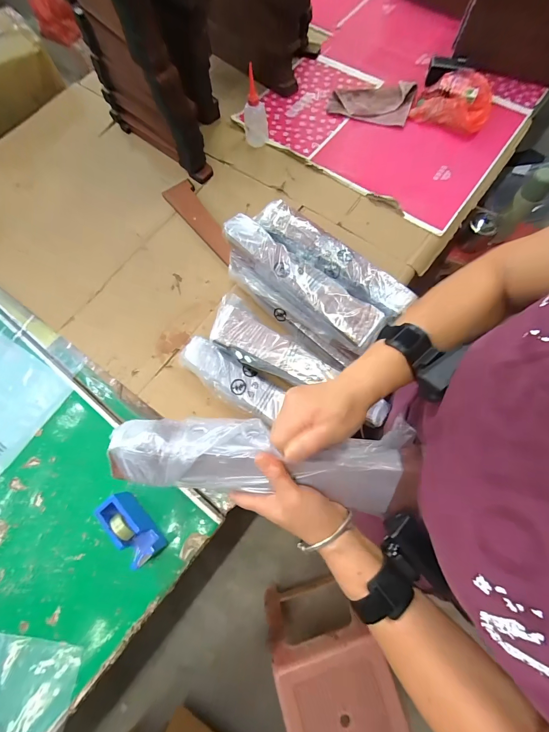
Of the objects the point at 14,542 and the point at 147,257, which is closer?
the point at 14,542

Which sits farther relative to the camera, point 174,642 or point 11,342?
point 174,642

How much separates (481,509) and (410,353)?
0.165 metres

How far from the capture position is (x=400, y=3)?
3.474ft

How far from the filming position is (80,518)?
62.5cm

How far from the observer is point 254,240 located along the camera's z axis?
2.024 feet

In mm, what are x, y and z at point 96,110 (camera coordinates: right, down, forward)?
(-543, -781, 962)

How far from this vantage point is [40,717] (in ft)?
1.745

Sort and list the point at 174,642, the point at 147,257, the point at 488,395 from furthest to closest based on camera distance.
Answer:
1. the point at 174,642
2. the point at 147,257
3. the point at 488,395

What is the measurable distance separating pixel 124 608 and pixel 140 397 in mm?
394

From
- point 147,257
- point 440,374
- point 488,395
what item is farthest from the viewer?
point 147,257

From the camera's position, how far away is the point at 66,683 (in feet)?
1.789

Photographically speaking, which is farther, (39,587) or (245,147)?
(245,147)

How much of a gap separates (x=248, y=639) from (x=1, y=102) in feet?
6.099

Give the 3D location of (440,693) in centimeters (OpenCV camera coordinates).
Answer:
(13.5, 26.6, 25.6)

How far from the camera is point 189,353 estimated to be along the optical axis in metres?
0.662

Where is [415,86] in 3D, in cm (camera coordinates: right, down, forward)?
(41.8, -82.9, 93.4)

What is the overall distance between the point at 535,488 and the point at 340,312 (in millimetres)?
430

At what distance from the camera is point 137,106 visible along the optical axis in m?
0.793

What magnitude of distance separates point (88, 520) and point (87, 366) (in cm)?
32.8

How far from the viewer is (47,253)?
0.839 metres

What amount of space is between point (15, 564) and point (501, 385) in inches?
33.28

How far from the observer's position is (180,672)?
1.034m
